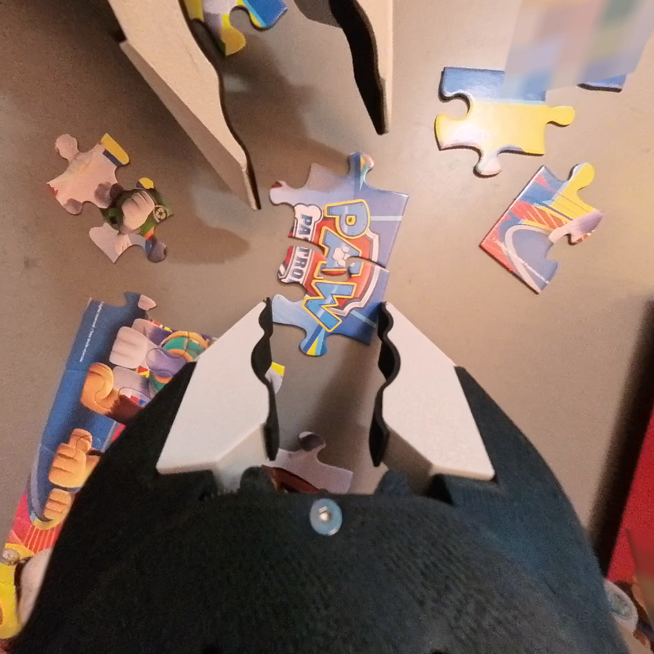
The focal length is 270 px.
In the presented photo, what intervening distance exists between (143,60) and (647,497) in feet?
0.93

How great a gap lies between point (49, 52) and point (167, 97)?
139 mm

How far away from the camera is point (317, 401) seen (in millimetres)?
158

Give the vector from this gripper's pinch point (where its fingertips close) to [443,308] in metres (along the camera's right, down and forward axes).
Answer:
(0.067, 0.004, 0.004)

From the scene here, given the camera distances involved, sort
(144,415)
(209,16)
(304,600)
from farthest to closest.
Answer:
(209,16), (144,415), (304,600)

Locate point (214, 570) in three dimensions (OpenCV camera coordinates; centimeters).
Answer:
(-1.8, 3.8, 4.3)

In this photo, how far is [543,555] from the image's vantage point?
1.91 inches

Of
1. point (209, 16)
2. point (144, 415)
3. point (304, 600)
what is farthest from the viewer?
point (209, 16)

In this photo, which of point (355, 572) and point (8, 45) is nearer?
point (355, 572)

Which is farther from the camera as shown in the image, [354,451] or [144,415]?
[354,451]

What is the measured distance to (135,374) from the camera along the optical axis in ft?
0.51

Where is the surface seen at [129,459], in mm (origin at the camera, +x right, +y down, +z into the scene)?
(-45, 30, 63)

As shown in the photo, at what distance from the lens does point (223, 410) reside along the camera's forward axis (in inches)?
2.94

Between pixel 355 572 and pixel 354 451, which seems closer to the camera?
pixel 355 572

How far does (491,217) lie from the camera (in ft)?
0.51

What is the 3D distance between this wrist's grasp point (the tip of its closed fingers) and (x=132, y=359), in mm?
116

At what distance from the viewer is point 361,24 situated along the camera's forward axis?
101 millimetres

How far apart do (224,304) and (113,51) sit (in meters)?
0.15

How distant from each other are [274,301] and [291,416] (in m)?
0.07

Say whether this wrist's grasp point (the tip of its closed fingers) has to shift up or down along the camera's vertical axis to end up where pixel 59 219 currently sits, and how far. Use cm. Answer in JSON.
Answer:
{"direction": "up", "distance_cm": 4.6}

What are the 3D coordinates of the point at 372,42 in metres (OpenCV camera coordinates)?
(0.017, -0.107, 0.104)

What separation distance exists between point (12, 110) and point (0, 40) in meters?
0.04

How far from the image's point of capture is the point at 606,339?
15.7cm

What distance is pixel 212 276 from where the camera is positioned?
0.512ft

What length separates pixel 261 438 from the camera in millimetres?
69

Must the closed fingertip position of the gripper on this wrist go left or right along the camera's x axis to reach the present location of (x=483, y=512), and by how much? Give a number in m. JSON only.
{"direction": "right", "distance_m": 0.031}

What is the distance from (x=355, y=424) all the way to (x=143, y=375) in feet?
0.41
